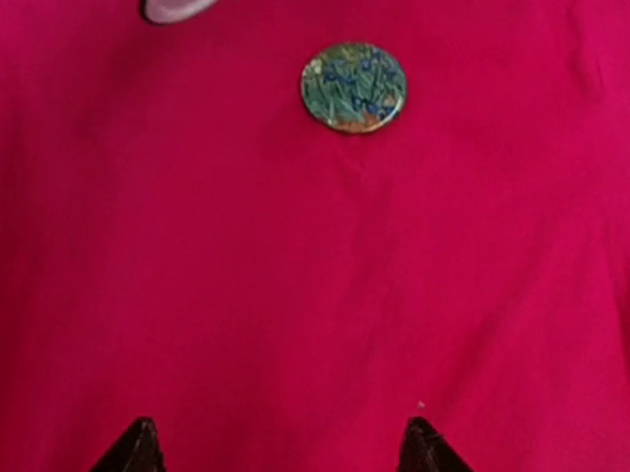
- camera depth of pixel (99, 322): 182mm
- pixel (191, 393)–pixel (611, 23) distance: 256mm
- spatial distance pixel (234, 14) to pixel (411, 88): 90mm
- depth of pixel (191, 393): 174mm
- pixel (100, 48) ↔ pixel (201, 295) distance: 132mm
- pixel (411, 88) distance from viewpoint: 205mm
